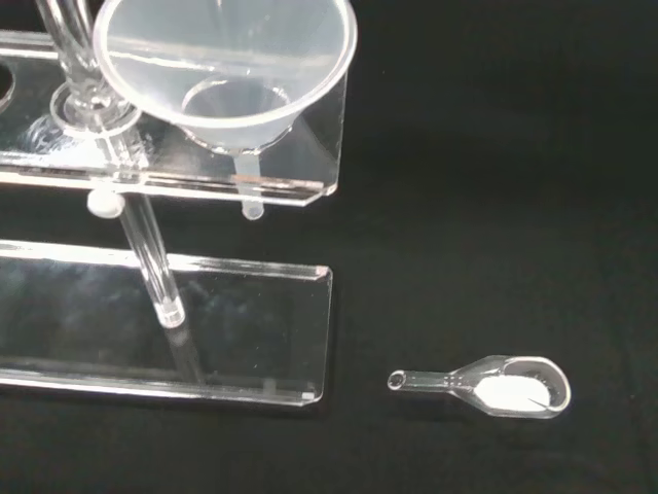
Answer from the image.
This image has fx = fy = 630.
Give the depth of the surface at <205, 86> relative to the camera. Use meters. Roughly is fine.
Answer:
roughly 0.25 m
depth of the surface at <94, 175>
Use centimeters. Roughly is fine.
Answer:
roughly 24 cm
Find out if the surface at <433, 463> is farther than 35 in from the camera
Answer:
no
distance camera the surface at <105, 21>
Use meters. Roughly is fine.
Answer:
roughly 0.22 m
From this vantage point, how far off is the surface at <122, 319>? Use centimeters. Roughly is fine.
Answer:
roughly 40 cm
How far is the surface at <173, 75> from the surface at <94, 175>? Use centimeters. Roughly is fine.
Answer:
roughly 5 cm
